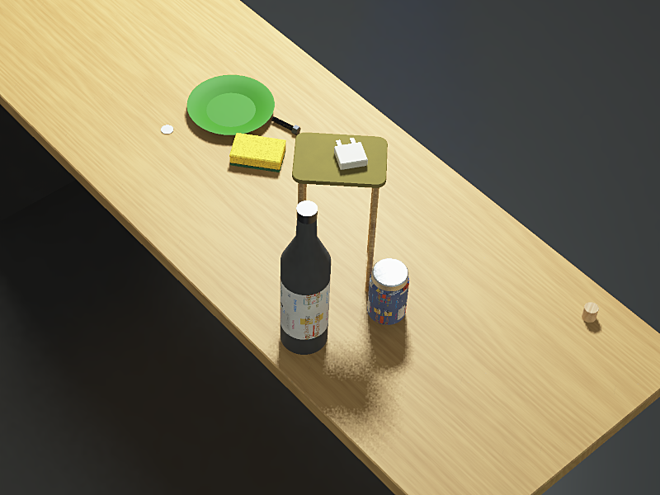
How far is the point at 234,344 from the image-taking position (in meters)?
2.883

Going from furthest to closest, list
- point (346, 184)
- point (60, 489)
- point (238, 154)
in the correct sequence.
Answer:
point (60, 489) > point (238, 154) > point (346, 184)

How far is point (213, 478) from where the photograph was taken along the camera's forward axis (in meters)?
2.665

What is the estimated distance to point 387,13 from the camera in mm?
3623

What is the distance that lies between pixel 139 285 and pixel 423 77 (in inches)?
38.32

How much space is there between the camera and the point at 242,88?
98.15 inches

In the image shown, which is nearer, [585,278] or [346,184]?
[346,184]

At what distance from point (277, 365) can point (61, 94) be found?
29.01 inches

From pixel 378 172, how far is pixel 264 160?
0.391 m

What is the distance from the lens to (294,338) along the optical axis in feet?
6.829

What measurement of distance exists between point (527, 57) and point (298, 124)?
1.252 m

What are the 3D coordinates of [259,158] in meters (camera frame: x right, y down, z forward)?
(-0.124, -0.156, 2.351)

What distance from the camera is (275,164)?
235.2 cm

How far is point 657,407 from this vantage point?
280.9 cm

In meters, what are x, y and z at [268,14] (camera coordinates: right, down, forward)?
(-0.166, -0.629, 3.606)

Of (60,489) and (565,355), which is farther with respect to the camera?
(60,489)

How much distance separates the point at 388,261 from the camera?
2.106 m
